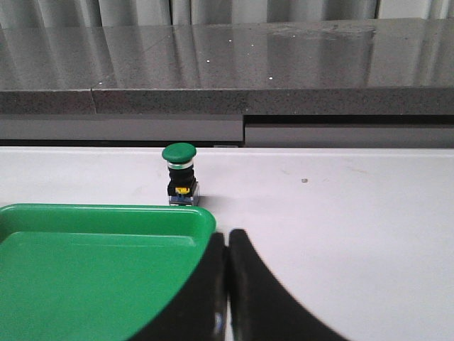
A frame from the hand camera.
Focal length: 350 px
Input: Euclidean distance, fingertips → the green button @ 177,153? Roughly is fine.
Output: approximately 274 mm
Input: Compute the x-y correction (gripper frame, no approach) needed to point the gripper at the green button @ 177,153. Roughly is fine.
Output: left: 57 mm / down: 54 mm
